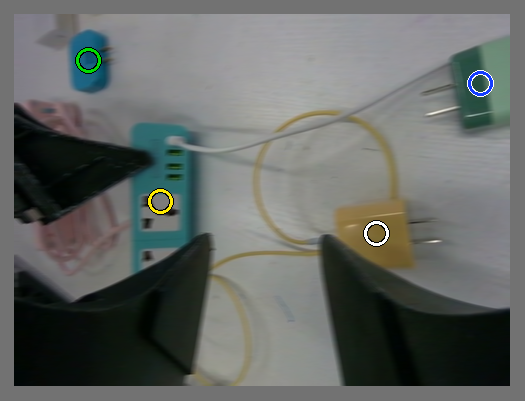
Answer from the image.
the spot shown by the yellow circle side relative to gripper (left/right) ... Left
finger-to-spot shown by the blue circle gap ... 13.4 centimetres
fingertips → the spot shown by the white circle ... 7.4 centimetres
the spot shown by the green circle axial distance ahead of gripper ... 27.6 centimetres
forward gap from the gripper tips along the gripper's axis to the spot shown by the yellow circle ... 9.2 centimetres
